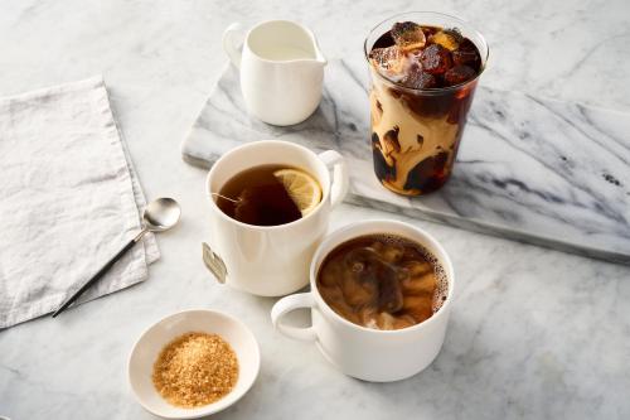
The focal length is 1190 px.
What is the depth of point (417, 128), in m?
0.846
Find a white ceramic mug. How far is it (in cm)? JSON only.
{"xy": [363, 339], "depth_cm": 75.5}
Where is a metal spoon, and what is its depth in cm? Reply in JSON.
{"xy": [151, 223], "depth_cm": 88.4}
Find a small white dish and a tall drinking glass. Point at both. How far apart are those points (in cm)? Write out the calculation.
Small white dish: pixel (177, 329), depth ≈ 79.9 cm
Tall drinking glass: pixel (418, 115), depth ≈ 83.5 cm
Offset in the image plane ≈ 22.1 cm
Depth offset = 83.5 - 79.9 = 3.6 cm
Straight-line distance = √(offset in the image plane² + depth offset²) = √(22.1² + 3.6²) = 22.4 cm
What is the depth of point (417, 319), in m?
0.769
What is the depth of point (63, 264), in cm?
85.9
